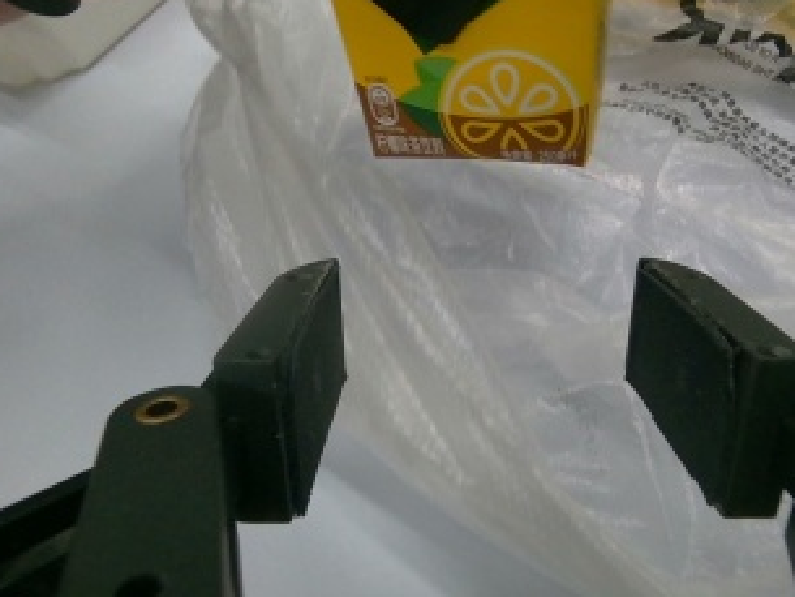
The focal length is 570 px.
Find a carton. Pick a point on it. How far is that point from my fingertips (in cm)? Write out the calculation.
Where the fingertips would meet: at (499, 316), depth ≈ 11.2 cm
Carton: at (478, 63), depth ≈ 13.5 cm
Forward = object depth - fingertip depth = 13.5 - 11.2 = 2.3 cm
Right of the fingertips ≈ -0.3 cm
Down from the fingertips ≈ -5.9 cm
Total distance = sqrt(forward^2 + right^2 + down^2) = sqrt(2.3^2 + (-0.3)^2 + (-5.9)^2) = 6.3 cm
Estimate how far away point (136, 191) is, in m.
0.267
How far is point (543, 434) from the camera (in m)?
0.165
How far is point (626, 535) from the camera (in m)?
0.145
